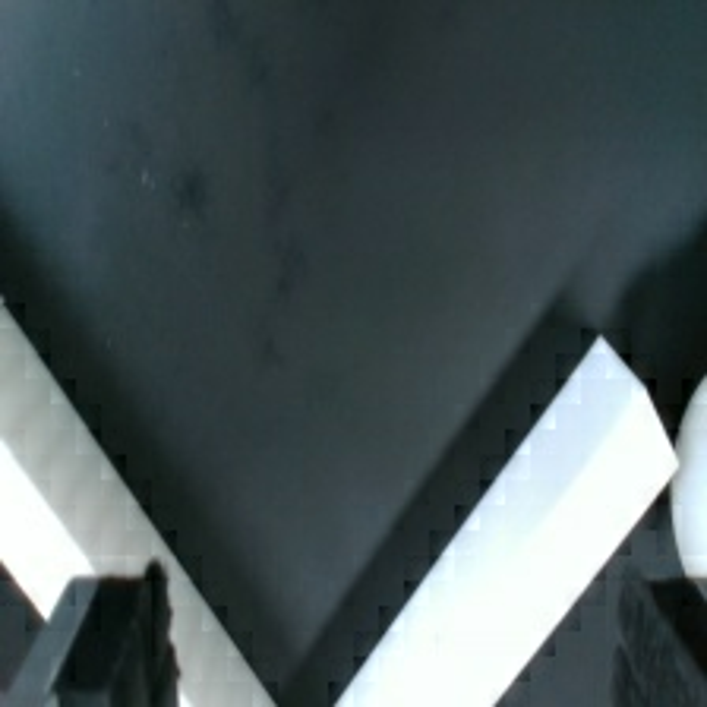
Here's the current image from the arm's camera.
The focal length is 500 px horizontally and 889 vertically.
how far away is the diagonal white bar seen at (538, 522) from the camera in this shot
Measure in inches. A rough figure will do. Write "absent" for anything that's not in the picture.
The camera is 7 in from the diagonal white bar seen at (538, 522).
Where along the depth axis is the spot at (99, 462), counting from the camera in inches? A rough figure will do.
Close to 7 in.
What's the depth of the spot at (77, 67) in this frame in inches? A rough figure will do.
The camera is 6 in from the spot at (77, 67).
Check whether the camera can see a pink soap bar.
no
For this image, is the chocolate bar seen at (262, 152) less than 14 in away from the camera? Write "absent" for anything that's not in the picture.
absent
